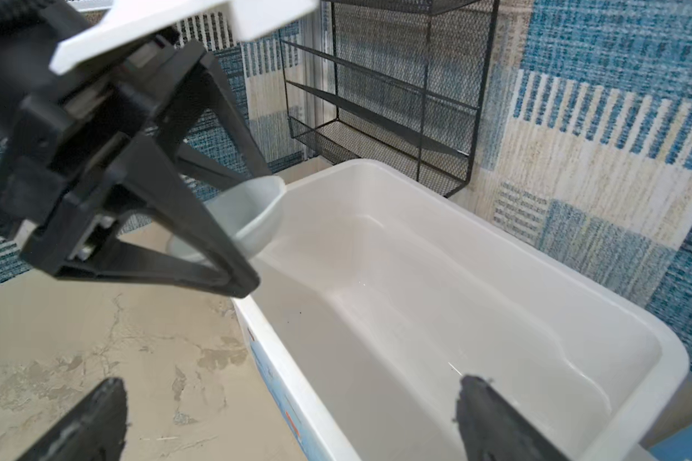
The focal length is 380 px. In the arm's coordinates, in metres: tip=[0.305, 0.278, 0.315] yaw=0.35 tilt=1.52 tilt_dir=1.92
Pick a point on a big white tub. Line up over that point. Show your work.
Big white tub: pixel (400, 299)
Where the gripper would land: below the picture
Offset right in the picture ≈ 0.129 m
Offset up in the picture ≈ 0.290 m
Picture right, in the arm's axes = (cos(yaw), sin(yaw)) = (cos(0.35), sin(0.35)) = (0.939, 0.343)
Picture up, in the arm's axes = (-sin(yaw), cos(yaw)) = (-0.343, 0.939)
Move = offset right · picture right + offset up · picture up = 0.129 · (0.939, 0.343) + 0.290 · (-0.343, 0.939) = (0.022, 0.317) m
Goal = tip + move = (0.305, 0.278) + (0.022, 0.317) = (0.327, 0.595) m
Distance to move = √(0.022² + 0.317²) = 0.318 m
Already lined up (within 0.02 m)? 0.318 ≥ 0.02, so no
